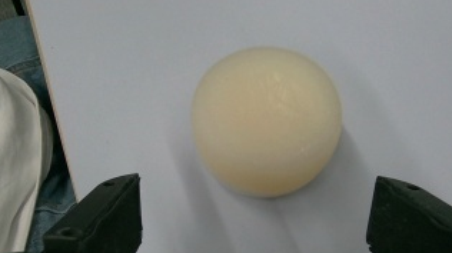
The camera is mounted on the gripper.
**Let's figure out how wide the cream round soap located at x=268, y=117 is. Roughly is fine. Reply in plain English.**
The real width of the cream round soap located at x=268, y=117 is roughly 0.06 meters.

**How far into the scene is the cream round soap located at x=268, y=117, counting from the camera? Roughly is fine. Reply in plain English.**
The depth of the cream round soap located at x=268, y=117 is 0.12 meters.

